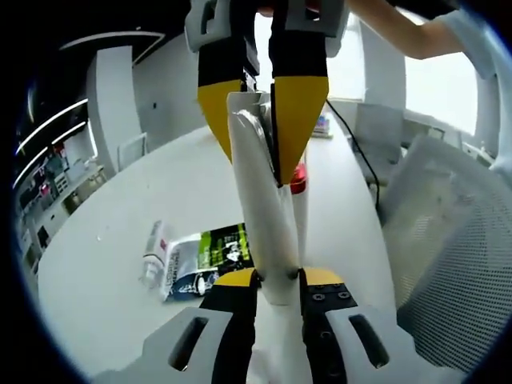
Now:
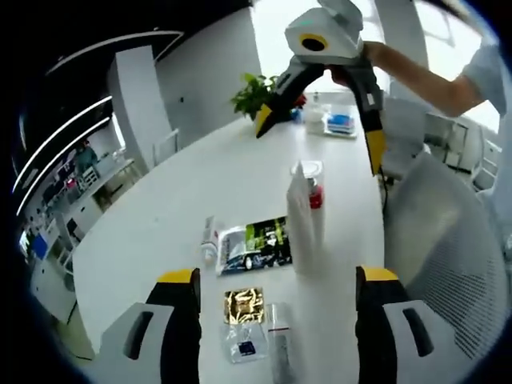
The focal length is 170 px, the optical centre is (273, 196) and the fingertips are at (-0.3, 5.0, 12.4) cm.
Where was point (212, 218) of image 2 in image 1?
[160, 222]
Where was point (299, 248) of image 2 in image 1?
[271, 264]
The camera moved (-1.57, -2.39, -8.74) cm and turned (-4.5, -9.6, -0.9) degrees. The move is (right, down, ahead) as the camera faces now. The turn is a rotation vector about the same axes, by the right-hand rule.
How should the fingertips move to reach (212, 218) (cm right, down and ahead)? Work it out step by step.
Match in image 1: (160, 222)
Lens distortion: too large to triangulate
Estimated depth: about 35.9 cm
Right of the camera: about -13.5 cm
Down from the camera: about 4.8 cm
From the fingertips = (right, down, depth) - fingertips = (-13.5, 4.8, 35.9) - (-0.3, 5.0, 12.4) = (-13.2, -0.2, 23.5) cm
Between the fingers? no
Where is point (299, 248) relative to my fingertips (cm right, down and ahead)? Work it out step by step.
Match in image 1: (271, 264)
Lens distortion: small
Corrected for the turn = (271, 264) rotated by (4.5, 9.6, 0.9) degrees = (298, 250)
Parallax in y = 250 - 248 = 2 px, too small to triangulate
Estimated depth: about 17.9 cm
Right of the camera: about 2.9 cm
Down from the camera: about 5.7 cm
From the fingertips = (right, down, depth) - fingertips = (2.9, 5.7, 17.9) - (-0.3, 5.0, 12.4) = (3.2, 0.7, 5.5) cm
Between the fingers? no
